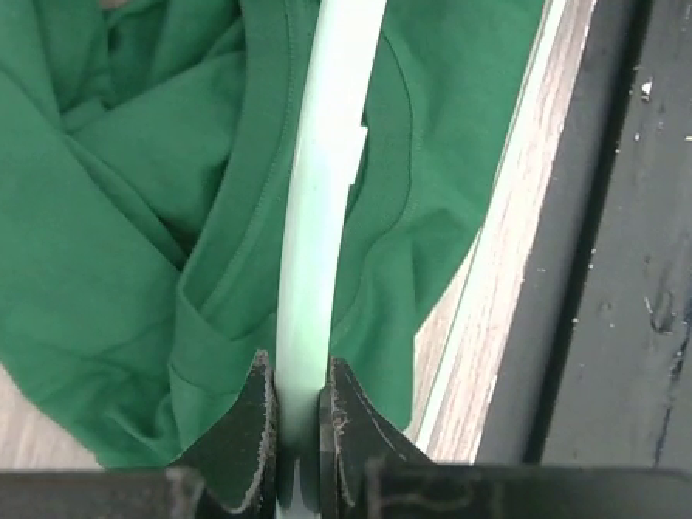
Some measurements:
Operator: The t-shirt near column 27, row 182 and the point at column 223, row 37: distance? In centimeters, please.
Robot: It comes to 11.3 cm.
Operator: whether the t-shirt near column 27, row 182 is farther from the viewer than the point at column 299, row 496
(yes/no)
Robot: Yes.
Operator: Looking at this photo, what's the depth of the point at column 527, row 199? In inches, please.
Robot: It's about 12.6 in away.
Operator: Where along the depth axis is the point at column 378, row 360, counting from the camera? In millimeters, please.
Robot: 273 mm from the camera.
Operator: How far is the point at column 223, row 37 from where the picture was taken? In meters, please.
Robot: About 0.292 m from the camera.
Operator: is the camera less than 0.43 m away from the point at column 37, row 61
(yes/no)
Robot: Yes.
